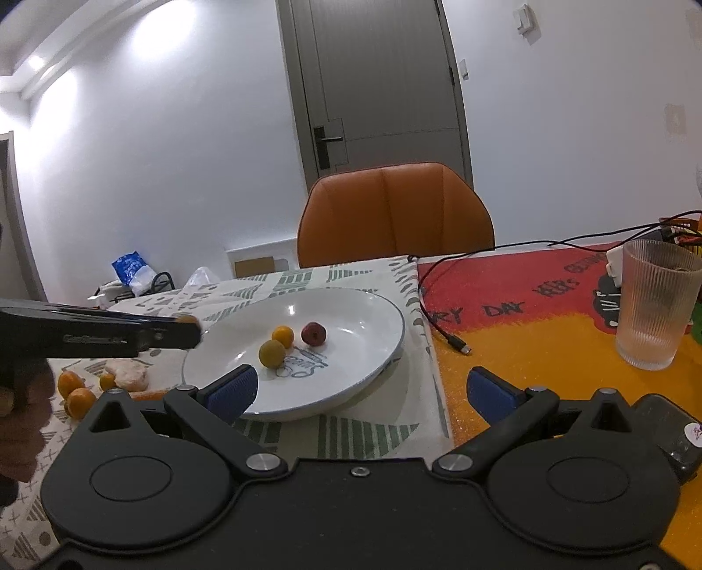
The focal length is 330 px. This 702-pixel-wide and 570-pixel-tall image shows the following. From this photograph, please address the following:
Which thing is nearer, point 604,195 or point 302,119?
point 604,195

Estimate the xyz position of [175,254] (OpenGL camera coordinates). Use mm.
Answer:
(-1152, 218, -1802)

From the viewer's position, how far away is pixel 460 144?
5.107ft

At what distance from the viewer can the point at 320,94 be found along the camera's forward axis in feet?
4.839

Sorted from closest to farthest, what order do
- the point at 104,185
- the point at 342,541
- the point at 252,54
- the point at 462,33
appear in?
the point at 342,541 < the point at 462,33 < the point at 252,54 < the point at 104,185

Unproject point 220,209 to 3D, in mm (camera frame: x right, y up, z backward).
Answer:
(-793, 453, -1708)

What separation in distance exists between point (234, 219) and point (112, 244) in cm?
100.4

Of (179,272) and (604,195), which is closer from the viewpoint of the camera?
(604,195)

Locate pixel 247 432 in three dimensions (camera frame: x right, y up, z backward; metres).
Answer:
(-0.088, -0.111, -0.227)

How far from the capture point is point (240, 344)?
32.7 cm

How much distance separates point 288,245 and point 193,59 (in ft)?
4.229

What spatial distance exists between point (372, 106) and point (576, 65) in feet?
3.757

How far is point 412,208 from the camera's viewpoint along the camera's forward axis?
80.1cm

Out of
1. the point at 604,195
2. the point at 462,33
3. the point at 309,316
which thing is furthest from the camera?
the point at 462,33

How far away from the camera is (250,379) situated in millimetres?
121

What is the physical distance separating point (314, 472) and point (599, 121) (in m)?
0.860

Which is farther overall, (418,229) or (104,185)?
(104,185)

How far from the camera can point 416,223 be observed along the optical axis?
80.5 cm

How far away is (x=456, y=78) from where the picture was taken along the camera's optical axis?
4.636 feet

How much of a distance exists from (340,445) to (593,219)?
2.725 ft

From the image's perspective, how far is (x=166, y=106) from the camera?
1.461 metres

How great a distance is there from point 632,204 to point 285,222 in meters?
1.590

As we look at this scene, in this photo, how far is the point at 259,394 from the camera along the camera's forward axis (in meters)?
0.264
